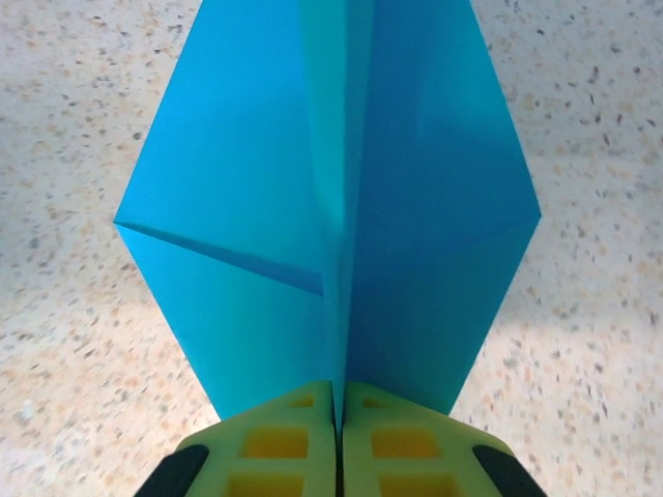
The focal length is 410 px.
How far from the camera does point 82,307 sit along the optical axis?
16.2 cm

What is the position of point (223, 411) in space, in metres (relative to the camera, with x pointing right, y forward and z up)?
(-0.026, 0.097, -0.038)

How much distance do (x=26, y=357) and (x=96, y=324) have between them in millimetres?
36

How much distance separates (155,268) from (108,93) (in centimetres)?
11.2

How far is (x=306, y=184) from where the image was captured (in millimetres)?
87

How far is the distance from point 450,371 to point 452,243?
0.029 metres

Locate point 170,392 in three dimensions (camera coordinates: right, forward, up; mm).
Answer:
(-63, 156, -54)

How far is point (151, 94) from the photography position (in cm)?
15.7

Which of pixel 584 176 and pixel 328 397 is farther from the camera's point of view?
pixel 584 176

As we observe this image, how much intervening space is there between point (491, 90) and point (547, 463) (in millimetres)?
123

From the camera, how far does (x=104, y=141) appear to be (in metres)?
0.160

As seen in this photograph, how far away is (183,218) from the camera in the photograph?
0.086 m

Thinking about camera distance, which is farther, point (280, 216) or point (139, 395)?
point (139, 395)

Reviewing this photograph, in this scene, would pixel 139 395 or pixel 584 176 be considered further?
pixel 139 395

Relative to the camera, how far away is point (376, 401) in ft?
0.256

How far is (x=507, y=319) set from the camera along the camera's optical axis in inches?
5.39

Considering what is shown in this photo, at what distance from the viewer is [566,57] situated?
0.133 metres

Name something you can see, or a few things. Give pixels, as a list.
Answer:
- turquoise paper plane (332, 207)
